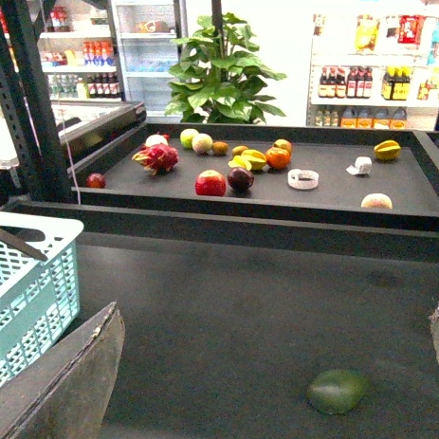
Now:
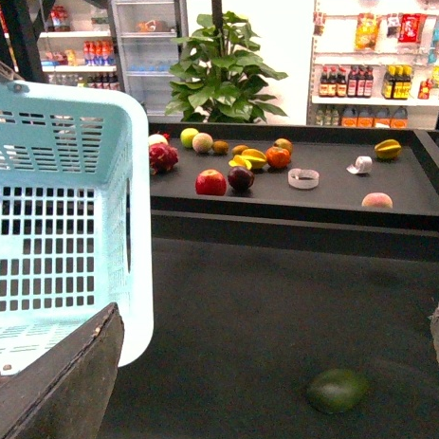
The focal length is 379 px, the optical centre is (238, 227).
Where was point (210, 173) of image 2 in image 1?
[210, 174]
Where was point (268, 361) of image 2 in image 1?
[268, 362]
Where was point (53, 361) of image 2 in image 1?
on the gripper
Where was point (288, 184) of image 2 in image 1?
[288, 185]
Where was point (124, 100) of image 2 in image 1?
moved
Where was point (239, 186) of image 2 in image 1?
[239, 187]
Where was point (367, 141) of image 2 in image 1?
[366, 142]
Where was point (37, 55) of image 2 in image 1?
[37, 55]
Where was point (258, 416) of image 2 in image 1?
[258, 417]
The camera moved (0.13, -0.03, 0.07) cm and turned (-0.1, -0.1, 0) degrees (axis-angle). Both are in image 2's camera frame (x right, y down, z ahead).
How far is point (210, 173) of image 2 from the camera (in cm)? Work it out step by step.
In image 1: (210, 174)
Lens distortion: small
With the camera's turn undone = (210, 174) rotated by (0.1, 0.1, 0) degrees = (211, 173)
Shift in x = 211 - 210 = 1 px, too small to triangulate
Depth ≈ 113.6 cm
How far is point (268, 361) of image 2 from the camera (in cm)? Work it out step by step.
In image 1: (268, 362)
Lens distortion: small
With the camera's turn undone = (268, 362) rotated by (0.1, 0.1, 0) degrees = (269, 361)
Shift in x = 269 - 268 = 1 px, too small to triangulate
Depth ≈ 62.8 cm
